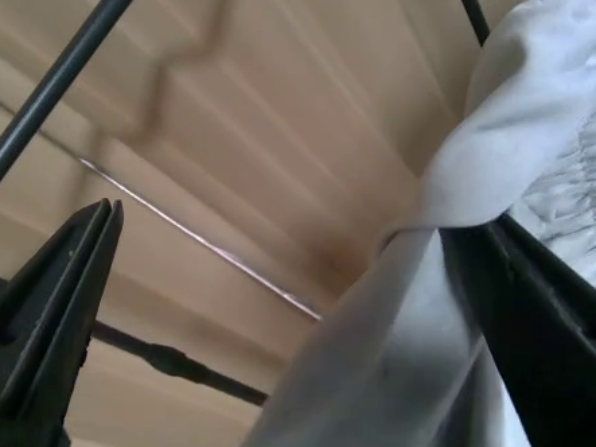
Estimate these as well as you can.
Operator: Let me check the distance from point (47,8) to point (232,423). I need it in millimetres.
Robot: 775 mm
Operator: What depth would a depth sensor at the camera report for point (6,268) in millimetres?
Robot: 515 mm
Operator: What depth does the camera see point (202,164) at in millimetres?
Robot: 626 mm
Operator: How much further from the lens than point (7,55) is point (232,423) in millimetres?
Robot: 406 mm
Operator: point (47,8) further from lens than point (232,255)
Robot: nope
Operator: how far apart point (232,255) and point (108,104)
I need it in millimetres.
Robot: 291 mm
